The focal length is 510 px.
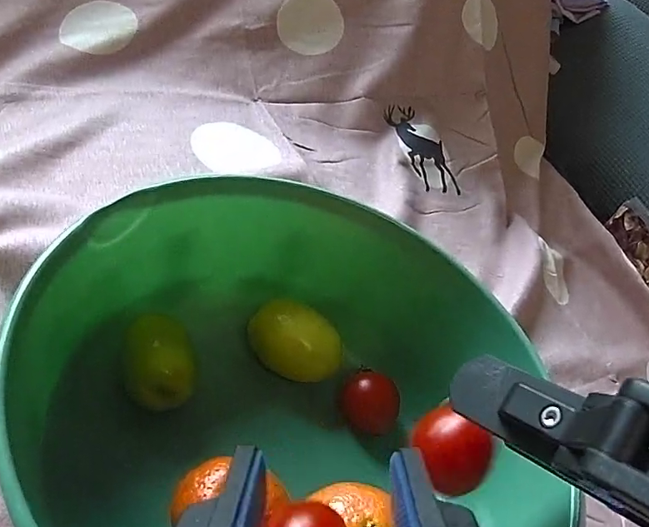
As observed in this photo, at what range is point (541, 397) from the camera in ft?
0.35

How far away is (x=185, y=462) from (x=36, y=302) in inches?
3.53

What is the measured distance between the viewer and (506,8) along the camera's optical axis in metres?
0.50

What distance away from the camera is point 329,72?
0.45m

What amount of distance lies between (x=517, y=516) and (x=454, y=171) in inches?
14.44

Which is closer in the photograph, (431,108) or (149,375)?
(149,375)

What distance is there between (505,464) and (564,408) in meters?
0.11

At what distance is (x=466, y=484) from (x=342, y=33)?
43.2 centimetres

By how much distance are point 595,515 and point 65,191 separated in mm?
374

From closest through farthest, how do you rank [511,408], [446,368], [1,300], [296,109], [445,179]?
[511,408] → [1,300] → [446,368] → [296,109] → [445,179]

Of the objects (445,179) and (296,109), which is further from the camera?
(445,179)

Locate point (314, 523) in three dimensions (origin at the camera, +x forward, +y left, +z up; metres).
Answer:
(0.140, 0.003, -0.078)

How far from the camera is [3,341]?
0.12 m

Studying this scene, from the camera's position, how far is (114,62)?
0.37 meters

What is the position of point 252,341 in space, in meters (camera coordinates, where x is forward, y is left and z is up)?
(0.229, 0.033, -0.035)

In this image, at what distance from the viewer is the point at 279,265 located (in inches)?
9.56

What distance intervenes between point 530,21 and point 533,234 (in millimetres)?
269

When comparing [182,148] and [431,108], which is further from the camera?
[431,108]

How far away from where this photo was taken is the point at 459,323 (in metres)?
0.23

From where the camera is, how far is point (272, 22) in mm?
439

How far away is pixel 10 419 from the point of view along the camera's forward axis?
107 mm

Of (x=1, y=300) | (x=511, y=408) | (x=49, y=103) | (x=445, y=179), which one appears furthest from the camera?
(x=445, y=179)

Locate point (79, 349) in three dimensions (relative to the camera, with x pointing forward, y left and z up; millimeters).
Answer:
(177, 93, -30)
